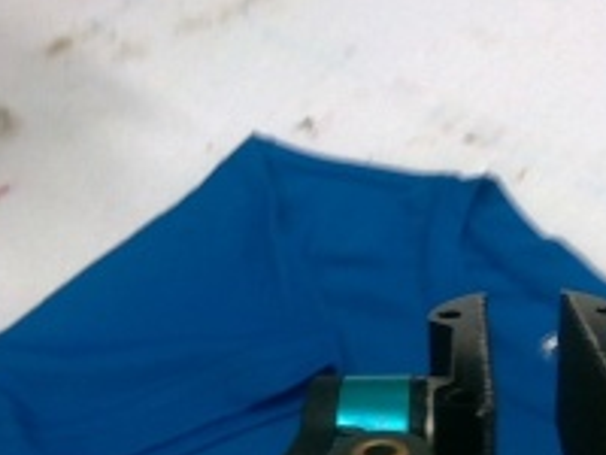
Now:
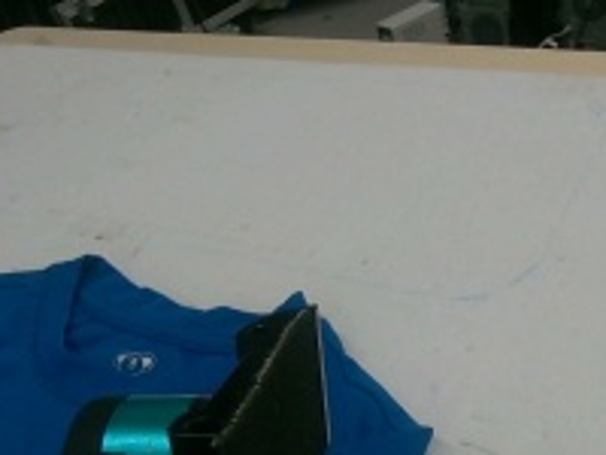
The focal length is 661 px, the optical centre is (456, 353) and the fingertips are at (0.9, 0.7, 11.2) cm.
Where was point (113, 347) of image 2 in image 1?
[525, 314]
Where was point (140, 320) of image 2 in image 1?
[554, 283]
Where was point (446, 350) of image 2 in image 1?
out of view
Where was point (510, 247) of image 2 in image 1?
out of view
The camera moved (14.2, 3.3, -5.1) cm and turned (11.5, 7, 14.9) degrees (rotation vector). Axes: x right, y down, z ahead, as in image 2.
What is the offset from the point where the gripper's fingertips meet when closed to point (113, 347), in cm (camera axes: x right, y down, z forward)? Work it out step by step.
Match in image 1: (525, 314)
Lens distortion: small
With the camera's turn undone = (525, 314) rotated by (-11.5, -7, -14.9) degrees = (450, 440)
Parallax in x = 450 - 113 = 337 px
Pixels from centre = 450 - 456 = -6 px
Depth = (focal length · move right - pixels from centre · move ahead) / parallax = (661 · 14.2 - (-6) · (-5.1)) / 337 = (9386.2 - 30.6) / 337 = 9355.6 / 337 = 27.8 cm
Right of the camera = (x - centre x) · depth / focal length = (113 - 456) · 27.8 / 661 = -14.4 cm
Down from the camera = (y - centre y) · depth / focal length = (347 - 353) · 27.8 / 661 = -0.3 cm
From the fingertips = (right, down, depth) - fingertips = (-14.4, -0.3, 27.8) - (0.9, 0.7, 11.2) = (-15.3, -1.0, 16.6) cm
Between the fingers? no
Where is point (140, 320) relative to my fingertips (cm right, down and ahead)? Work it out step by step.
Match in image 1: (554, 283)
Lens distortion: small
With the camera's turn undone = (554, 283) rotated by (-11.5, -7, -14.9) degrees = (469, 403)
Parallax in x = 469 - 140 = 329 px
Pixels from centre = 469 - 456 = 13 px
Depth = (focal length · move right - pixels from centre · move ahead) / parallax = (661 · 14.2 - 13 · (-5.1)) / 329 = (9386.2 - (-66.3)) / 329 = 9452.5 / 329 = 28.7 cm
Right of the camera = (x - centre x) · depth / focal length = (140 - 456) · 28.7 / 661 = -13.7 cm
Down from the camera = (y - centre y) · depth / focal length = (320 - 353) · 28.7 / 661 = -1.4 cm
From the fingertips = (right, down, depth) - fingertips = (-13.7, -1.4, 28.7) - (0.9, 0.7, 11.2) = (-14.6, -2.1, 17.5) cm
Between the fingers? no
